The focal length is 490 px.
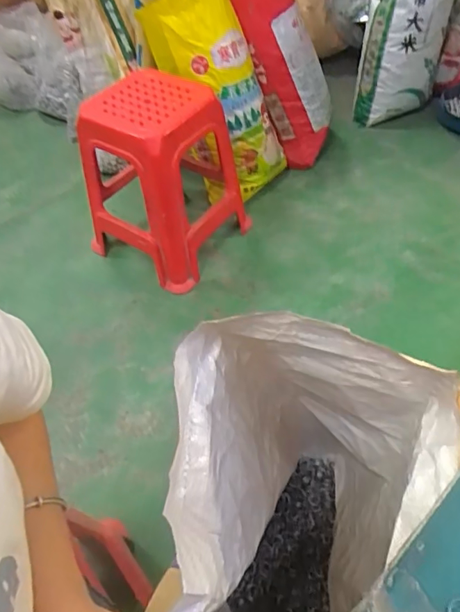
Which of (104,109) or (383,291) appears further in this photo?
(383,291)

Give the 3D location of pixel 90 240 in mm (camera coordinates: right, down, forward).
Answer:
(-488, -230, 1703)

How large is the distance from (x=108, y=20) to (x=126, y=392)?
5.169 feet

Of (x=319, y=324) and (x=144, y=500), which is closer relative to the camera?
(x=319, y=324)

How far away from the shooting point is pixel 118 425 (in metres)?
1.246

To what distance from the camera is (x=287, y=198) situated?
1.805 metres

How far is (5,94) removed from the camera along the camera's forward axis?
2415 millimetres

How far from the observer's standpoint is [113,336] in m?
1.416

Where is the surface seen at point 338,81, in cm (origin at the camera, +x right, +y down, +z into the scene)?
(55.3, -115.0, 248.8)

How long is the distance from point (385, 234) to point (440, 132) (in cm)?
70.9

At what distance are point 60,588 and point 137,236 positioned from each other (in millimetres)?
1198

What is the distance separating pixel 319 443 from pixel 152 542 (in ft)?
1.405

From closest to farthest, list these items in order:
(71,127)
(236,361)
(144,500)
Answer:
(236,361) → (144,500) → (71,127)

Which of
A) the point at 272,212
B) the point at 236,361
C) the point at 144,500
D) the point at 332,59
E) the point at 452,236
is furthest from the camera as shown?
the point at 332,59

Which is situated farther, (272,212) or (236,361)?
(272,212)

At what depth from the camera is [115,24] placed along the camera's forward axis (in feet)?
6.566

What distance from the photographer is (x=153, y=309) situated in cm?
149.7

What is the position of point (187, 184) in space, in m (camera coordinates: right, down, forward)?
(-0.164, -0.474, 1.902)

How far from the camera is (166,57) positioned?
5.222 feet

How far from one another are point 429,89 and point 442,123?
161 millimetres

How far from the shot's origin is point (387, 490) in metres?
0.736

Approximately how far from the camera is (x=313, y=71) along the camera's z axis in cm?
171.1

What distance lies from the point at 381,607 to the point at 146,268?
1.358 meters
